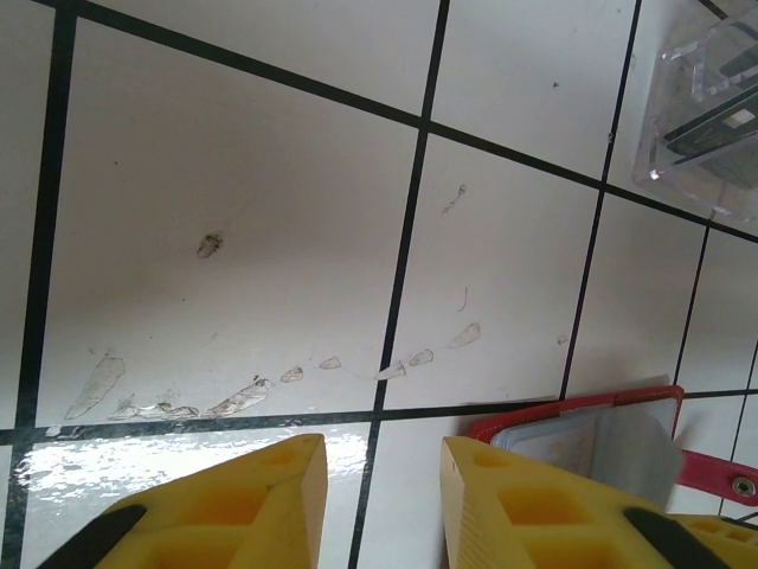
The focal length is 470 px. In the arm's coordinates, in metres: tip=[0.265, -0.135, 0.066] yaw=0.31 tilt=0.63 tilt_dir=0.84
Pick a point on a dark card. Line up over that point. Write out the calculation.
Dark card: pixel (711, 123)
Where the gripper would land: (281, 375)
Gap right in the image: about 0.186 m
Gap up in the image: about 0.086 m
Image right, in the arm's axes = (cos(yaw), sin(yaw)) = (cos(0.31), sin(0.31)) = (0.952, 0.305)
Image up, in the arm's axes = (-sin(yaw), cos(yaw)) = (-0.305, 0.952)
Move = gap right * image right + gap up * image up = 0.186 * (0.952, 0.305) + 0.086 * (-0.305, 0.952) = (0.151, 0.139) m
Goal = tip + move = (0.265, -0.135) + (0.151, 0.139) = (0.416, 0.004) m
Distance to move = sqrt(0.151^2 + 0.139^2) = 0.205 m
Lined up before the move (within 0.02 m)? 0.205 >= 0.02, so no
